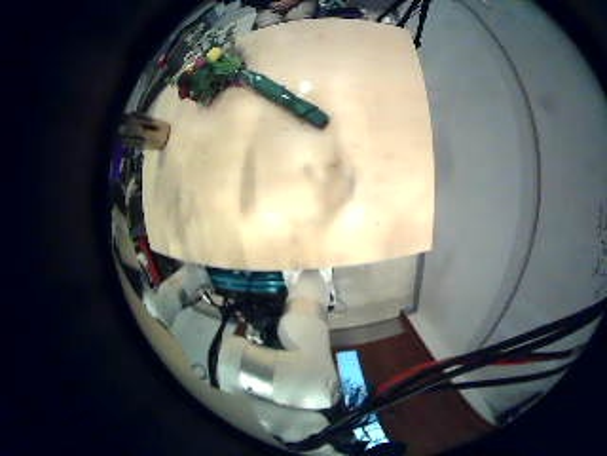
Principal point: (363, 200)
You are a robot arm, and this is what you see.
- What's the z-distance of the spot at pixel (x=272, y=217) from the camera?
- 28.1 cm.
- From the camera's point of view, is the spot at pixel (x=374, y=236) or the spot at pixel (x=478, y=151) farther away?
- The spot at pixel (x=478, y=151).
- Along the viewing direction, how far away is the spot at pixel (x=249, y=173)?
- 26.0 cm.
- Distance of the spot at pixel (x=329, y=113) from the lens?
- 28.7 cm.
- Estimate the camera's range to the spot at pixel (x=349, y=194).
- 31.7 cm.
